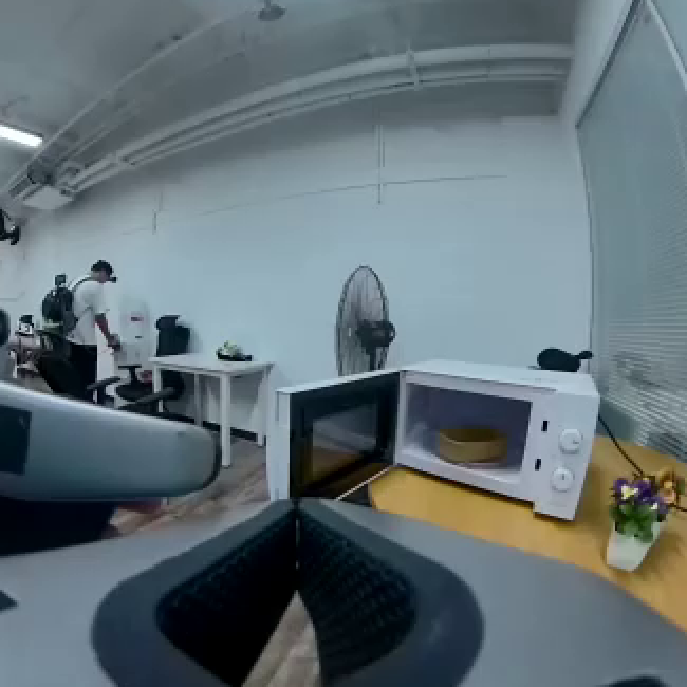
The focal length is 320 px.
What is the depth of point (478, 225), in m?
1.91
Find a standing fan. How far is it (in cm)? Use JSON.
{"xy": [362, 313], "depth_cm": 184.0}
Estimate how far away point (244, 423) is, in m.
2.73
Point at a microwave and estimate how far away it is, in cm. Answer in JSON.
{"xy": [546, 430], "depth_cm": 50.7}
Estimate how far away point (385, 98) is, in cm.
215.8
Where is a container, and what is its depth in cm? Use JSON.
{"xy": [474, 444], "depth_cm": 63.5}
